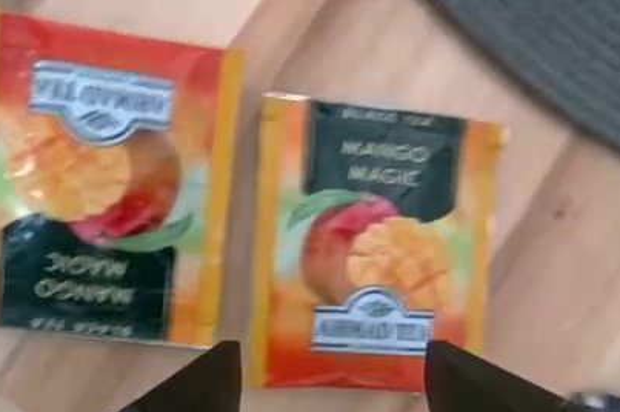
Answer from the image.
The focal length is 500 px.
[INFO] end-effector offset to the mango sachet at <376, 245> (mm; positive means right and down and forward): (13, -18, 32)
